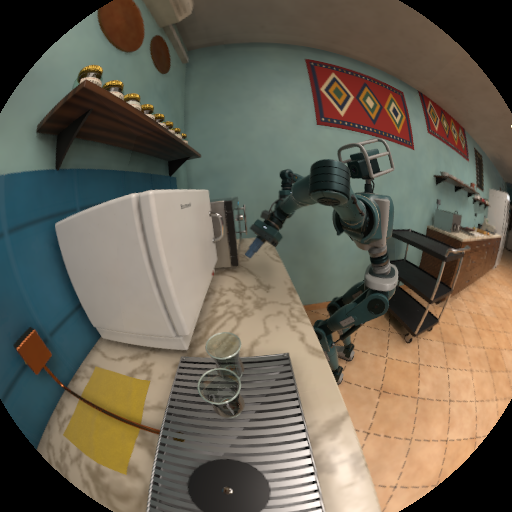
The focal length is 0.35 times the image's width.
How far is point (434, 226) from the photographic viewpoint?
1.418 m

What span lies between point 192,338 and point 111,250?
0.274 meters

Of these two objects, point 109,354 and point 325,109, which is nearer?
point 109,354

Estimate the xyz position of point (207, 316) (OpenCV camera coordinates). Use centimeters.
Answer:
(-13.6, 16.9, 46.3)

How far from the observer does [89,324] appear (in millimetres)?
307

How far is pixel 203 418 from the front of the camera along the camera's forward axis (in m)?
0.192

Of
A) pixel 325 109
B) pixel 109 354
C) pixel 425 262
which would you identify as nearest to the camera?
pixel 109 354

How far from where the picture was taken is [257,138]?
46.39 inches

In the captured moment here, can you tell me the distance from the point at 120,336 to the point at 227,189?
124.1 cm

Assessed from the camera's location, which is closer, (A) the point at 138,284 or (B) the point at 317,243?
(A) the point at 138,284

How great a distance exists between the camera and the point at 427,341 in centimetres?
96.5

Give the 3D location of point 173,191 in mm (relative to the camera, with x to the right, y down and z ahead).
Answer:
(-155, -121, 292)

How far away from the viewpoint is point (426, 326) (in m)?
0.987

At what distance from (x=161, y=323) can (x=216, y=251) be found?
0.447m

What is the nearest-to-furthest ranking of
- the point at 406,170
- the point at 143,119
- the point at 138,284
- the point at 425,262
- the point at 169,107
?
1. the point at 138,284
2. the point at 143,119
3. the point at 169,107
4. the point at 406,170
5. the point at 425,262

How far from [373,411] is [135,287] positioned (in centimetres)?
141.0

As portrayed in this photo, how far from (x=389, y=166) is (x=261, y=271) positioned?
5.671ft

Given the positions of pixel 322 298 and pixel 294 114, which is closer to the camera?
pixel 294 114

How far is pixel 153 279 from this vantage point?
26.3 centimetres

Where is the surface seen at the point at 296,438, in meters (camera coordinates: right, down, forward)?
(0.056, 0.250, 0.144)

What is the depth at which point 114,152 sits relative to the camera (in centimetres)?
41.8

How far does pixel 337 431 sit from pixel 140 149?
1.032m

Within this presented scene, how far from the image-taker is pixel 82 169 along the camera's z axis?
28.4cm
